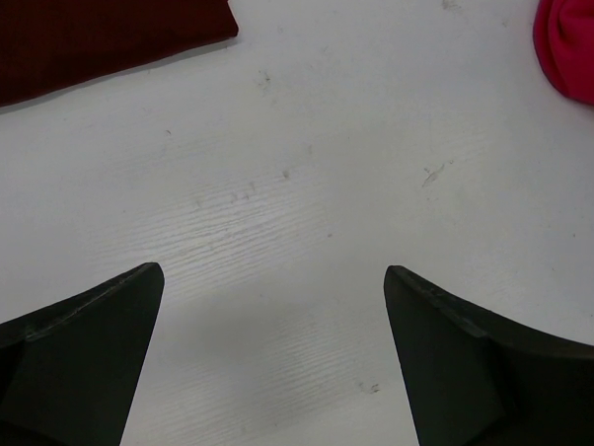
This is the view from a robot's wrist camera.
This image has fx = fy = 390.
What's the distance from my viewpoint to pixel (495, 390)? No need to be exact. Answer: 7 centimetres
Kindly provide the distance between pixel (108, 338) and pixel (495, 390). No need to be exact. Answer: 10 centimetres
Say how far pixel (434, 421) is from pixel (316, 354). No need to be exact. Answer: 21 centimetres
